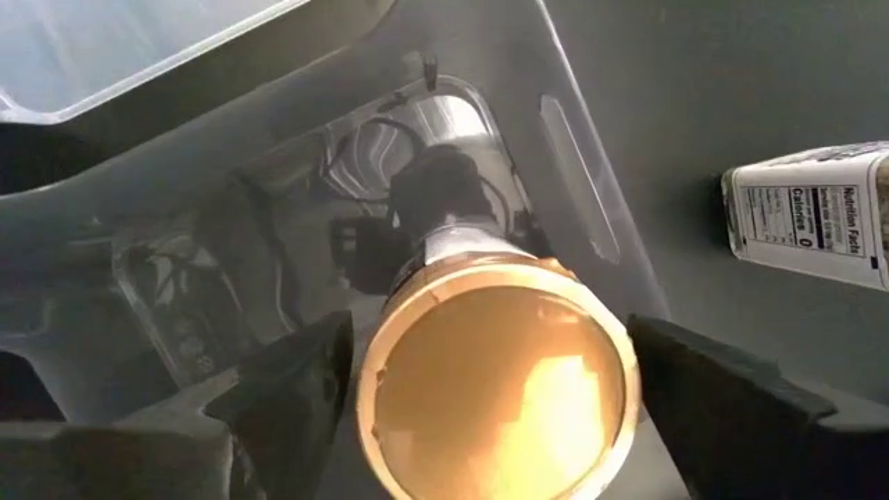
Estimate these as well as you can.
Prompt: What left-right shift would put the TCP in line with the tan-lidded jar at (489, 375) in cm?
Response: Left: 0.3 centimeters

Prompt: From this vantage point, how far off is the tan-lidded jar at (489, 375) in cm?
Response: About 8.3 centimeters

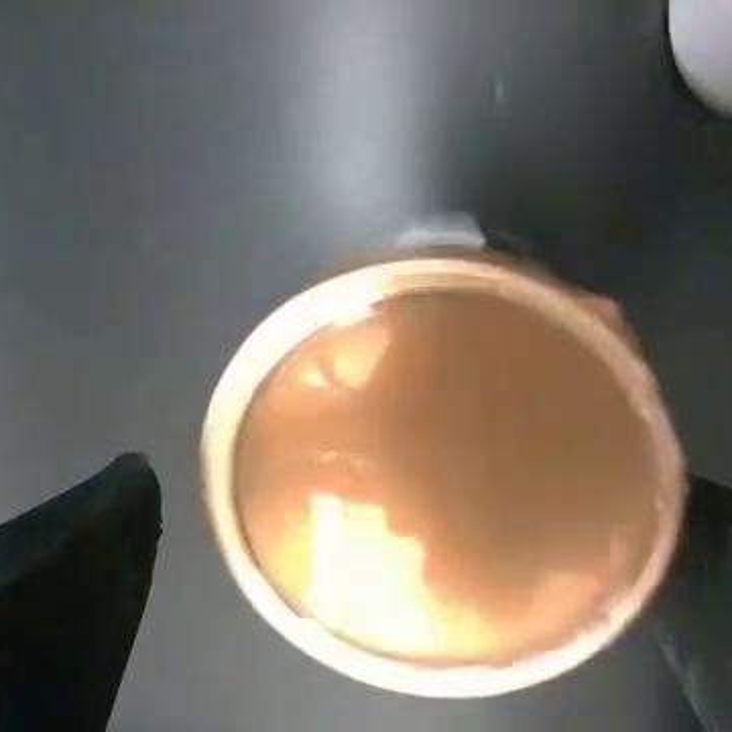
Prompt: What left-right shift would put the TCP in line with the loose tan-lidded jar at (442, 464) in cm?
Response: Right: 0.4 centimeters

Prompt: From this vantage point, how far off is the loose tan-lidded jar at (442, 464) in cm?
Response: About 8.0 centimeters

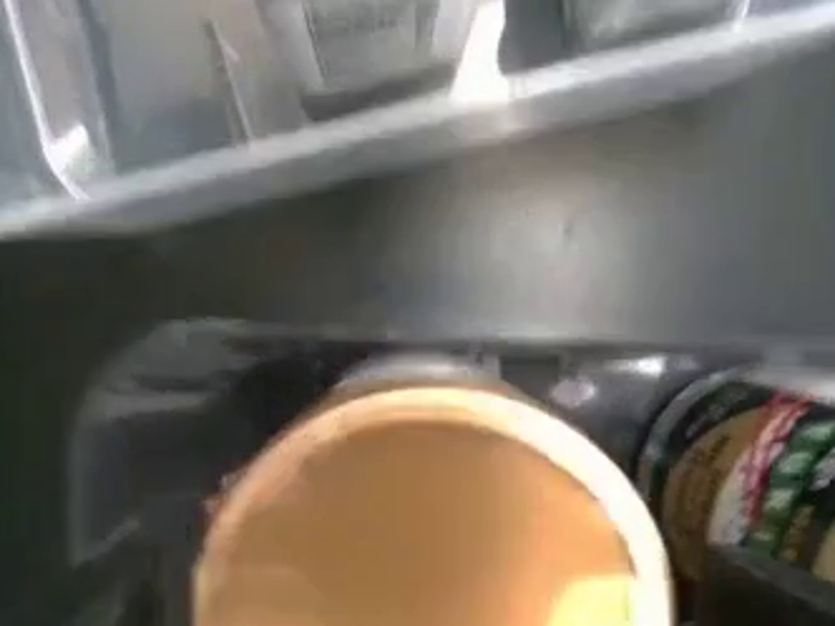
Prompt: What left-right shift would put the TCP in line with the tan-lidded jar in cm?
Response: Left: 0.3 centimeters

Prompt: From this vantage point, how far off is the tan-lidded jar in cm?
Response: About 9.5 centimeters

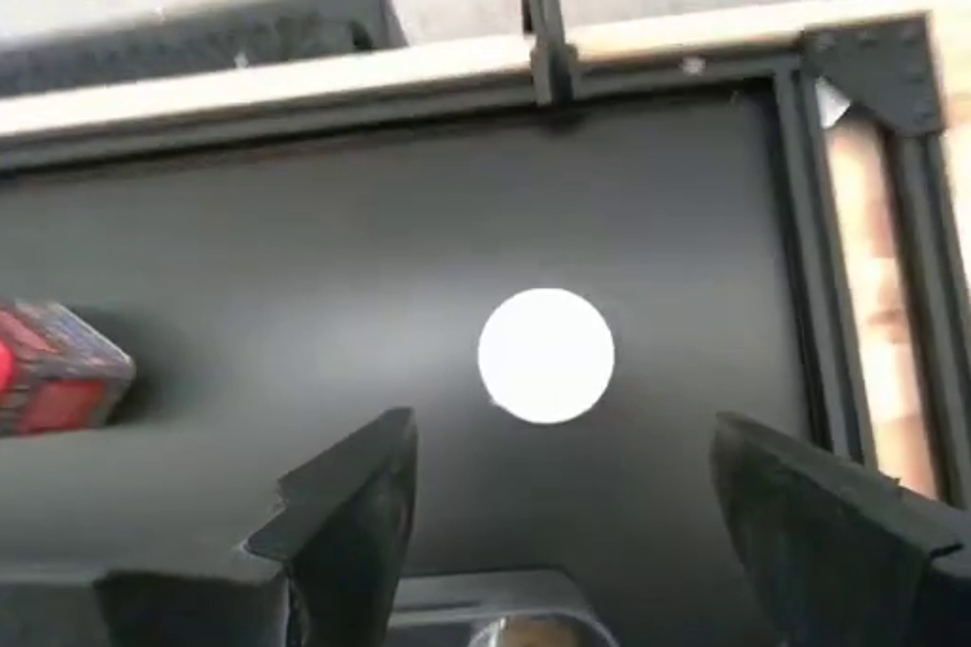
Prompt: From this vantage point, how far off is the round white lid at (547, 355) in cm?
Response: About 20.2 centimeters

